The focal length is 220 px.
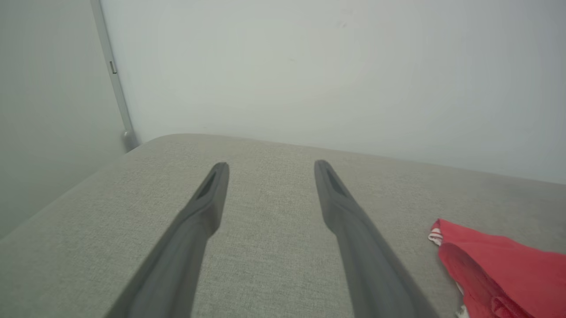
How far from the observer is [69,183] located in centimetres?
58.8

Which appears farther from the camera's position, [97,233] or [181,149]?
[181,149]

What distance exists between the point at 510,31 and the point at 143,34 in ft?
3.131

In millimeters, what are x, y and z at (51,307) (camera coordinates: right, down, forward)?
(-204, 139, 174)

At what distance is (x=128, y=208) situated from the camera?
27.9 centimetres

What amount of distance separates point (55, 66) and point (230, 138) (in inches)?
19.10

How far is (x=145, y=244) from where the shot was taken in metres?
0.232

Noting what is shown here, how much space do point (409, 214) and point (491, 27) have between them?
0.527 metres

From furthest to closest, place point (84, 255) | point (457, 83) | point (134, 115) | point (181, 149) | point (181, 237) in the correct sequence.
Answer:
point (134, 115), point (457, 83), point (181, 149), point (84, 255), point (181, 237)

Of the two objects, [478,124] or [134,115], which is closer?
[478,124]

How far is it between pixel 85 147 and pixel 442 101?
3.333ft

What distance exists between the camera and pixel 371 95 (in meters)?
0.587

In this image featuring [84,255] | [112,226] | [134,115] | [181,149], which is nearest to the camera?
[84,255]

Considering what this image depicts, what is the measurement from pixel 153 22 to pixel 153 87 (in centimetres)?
19.1

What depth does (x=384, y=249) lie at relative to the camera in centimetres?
6.1

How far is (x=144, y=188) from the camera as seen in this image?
1.040 feet

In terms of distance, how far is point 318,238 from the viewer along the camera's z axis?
253 millimetres

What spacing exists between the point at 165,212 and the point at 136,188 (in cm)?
8.2

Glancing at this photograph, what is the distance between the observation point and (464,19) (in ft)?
1.584

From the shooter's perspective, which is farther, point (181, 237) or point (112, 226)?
point (112, 226)

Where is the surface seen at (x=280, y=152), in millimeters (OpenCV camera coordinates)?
(-3, 3, 453)

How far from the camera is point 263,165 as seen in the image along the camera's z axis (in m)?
0.389

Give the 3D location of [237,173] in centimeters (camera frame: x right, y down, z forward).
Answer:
(-7.4, 3.9, 35.9)
